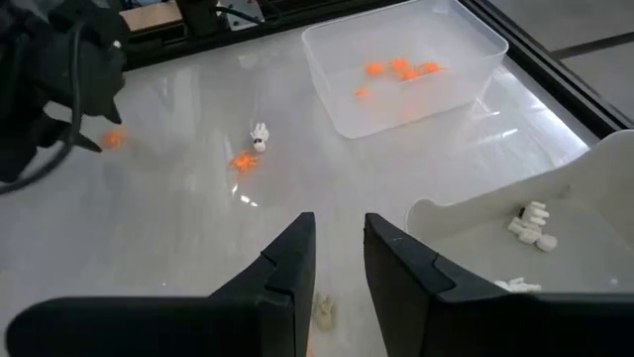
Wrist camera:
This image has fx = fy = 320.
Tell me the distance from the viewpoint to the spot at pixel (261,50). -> In this image, the depth of the spot at pixel (261,50) is roughly 46.1 centimeters.
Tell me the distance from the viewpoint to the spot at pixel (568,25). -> In this image, the depth of the spot at pixel (568,25) is roughly 175.1 centimeters.
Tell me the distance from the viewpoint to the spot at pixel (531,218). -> In this image, the depth of the spot at pixel (531,218) is roughly 24.7 centimeters.
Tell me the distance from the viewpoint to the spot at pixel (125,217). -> In this image, the depth of the spot at pixel (125,217) is roughly 31.6 centimeters.
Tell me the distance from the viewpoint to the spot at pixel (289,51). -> In this image, the depth of the spot at pixel (289,51) is roughly 45.2 centimeters.
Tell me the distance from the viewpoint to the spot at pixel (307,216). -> In this image, the depth of the spot at pixel (307,216) is roughly 10.3 centimeters.
